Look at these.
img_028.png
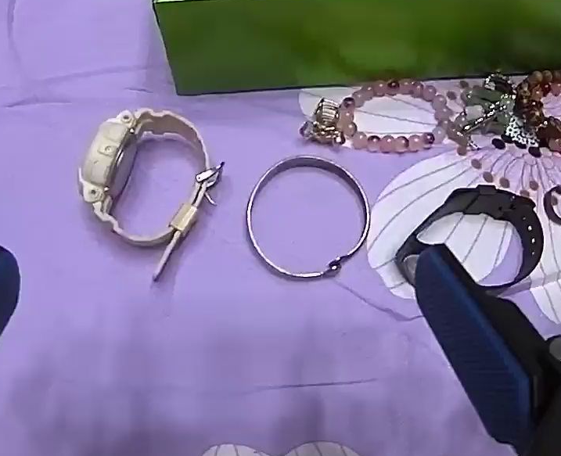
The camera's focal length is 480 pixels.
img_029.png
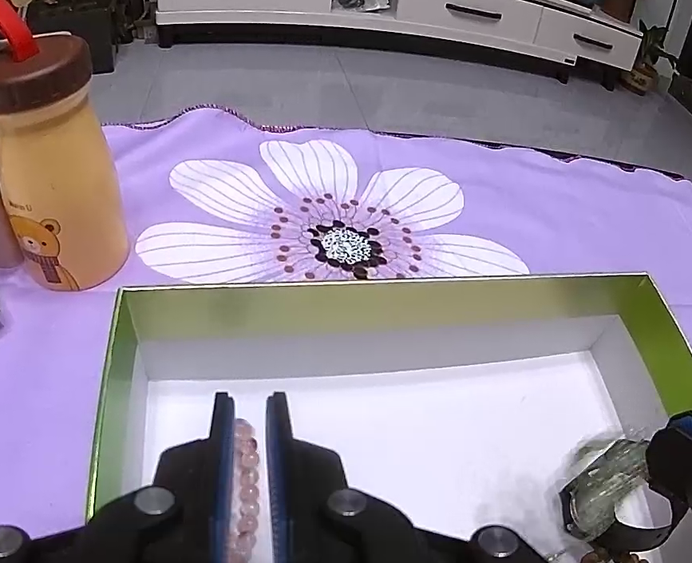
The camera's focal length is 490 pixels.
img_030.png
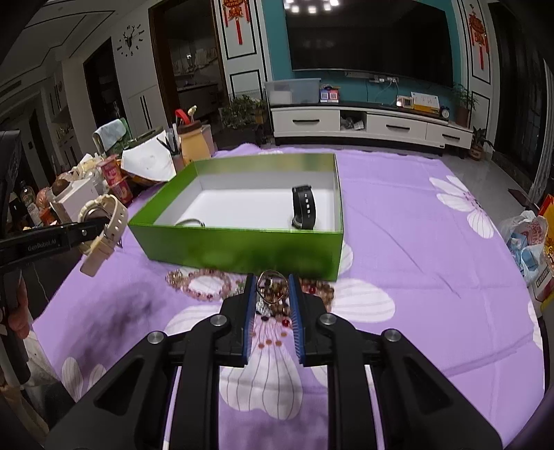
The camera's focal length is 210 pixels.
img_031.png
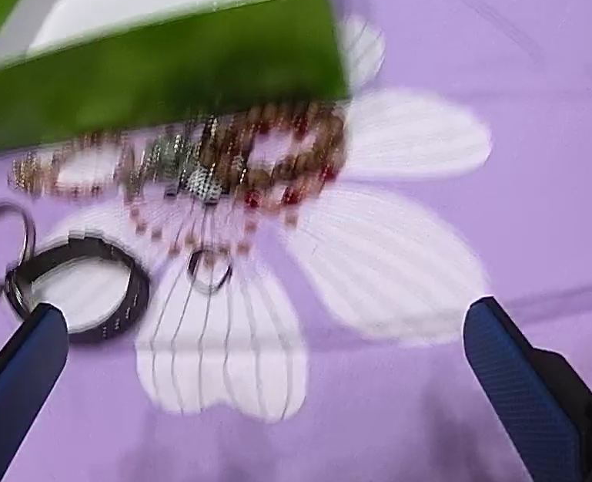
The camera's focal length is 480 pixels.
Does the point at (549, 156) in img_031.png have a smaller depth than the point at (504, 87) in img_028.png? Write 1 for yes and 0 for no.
1
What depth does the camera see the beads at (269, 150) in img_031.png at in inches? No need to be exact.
9 inches
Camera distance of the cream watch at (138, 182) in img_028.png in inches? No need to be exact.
9 inches
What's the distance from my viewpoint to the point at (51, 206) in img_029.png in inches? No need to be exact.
9 inches
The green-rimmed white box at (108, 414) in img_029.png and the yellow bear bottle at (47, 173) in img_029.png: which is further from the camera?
the yellow bear bottle
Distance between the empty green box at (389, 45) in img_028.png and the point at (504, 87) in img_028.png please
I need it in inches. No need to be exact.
4 inches
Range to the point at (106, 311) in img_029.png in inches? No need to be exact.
10 inches
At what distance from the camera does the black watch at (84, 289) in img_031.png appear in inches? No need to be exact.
9 inches
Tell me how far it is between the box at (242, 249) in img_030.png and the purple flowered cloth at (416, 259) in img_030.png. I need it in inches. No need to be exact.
9 inches
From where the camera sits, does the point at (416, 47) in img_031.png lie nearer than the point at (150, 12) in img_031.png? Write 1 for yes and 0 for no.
1
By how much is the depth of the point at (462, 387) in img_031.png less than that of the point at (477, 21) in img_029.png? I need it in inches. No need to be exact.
57 inches
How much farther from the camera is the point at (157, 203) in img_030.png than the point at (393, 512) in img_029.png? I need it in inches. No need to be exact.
9 inches
